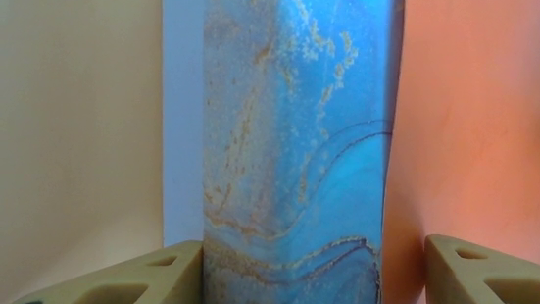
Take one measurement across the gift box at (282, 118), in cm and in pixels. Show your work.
Physical size ≈ 3.7 cm
Edge pixels: (204, 118), (392, 118)
Size in the image = 392 - 204 = 188 px
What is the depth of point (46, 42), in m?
0.10
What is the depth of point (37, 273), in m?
0.10
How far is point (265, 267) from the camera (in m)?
0.07
